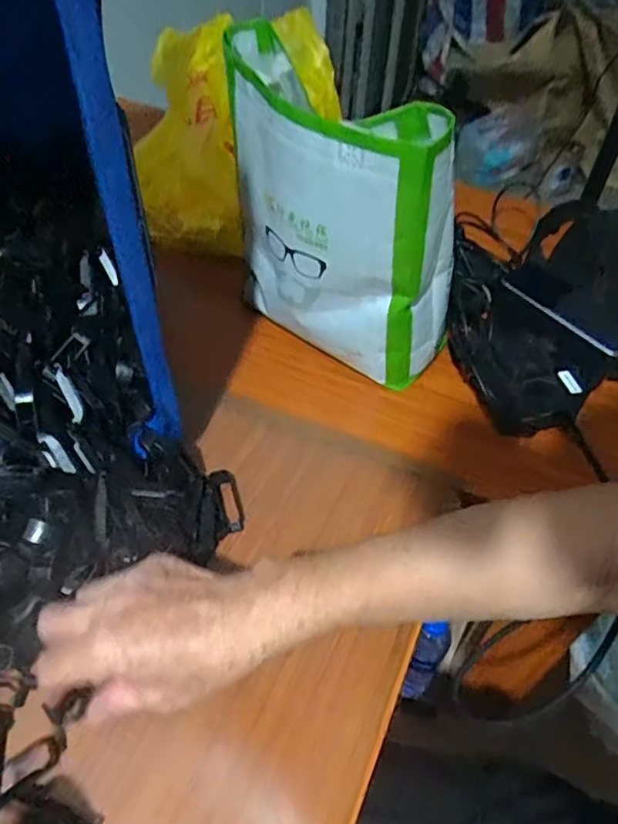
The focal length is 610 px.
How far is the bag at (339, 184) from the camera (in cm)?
51.5
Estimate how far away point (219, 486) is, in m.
0.466
